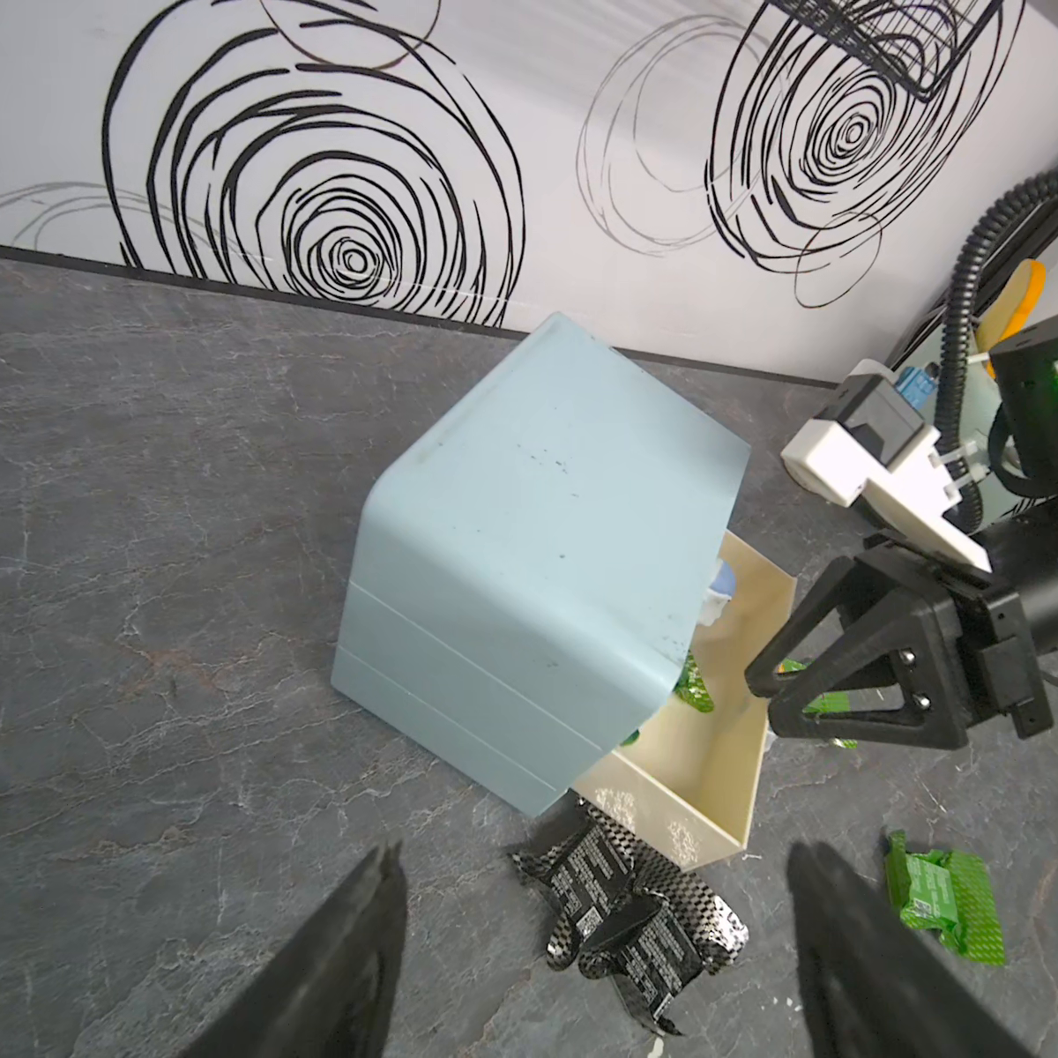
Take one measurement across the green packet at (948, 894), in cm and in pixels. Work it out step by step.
Real span ≈ 5.7 cm
Opposite edges: (937, 929), (962, 851)
Span in the image = sqrt((962 - 937)^2 + (929 - 851)^2) = 82 px
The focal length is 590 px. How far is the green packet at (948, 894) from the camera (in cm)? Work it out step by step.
Distance from the camera = focal length * real span / span in the image = 590 * 5.7 / 82 = 41.0 cm
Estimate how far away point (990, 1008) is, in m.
0.387
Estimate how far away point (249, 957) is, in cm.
25.4
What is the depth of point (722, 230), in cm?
64.0
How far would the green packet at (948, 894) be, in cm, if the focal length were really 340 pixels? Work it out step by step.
Distance from the camera = focal length * real span / span in the image = 340 * 5.7 / 82 = 23.6 cm
